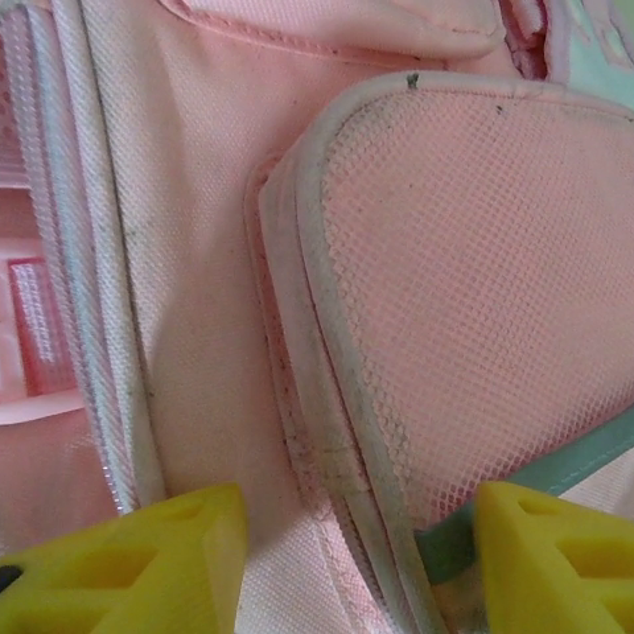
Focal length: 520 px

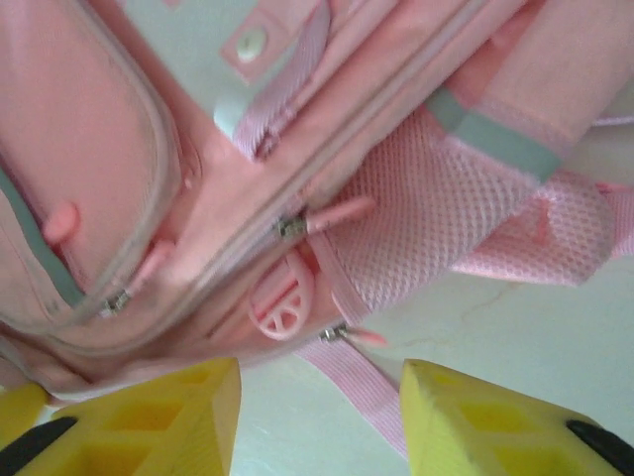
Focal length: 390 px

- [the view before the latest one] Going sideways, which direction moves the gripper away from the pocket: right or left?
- left
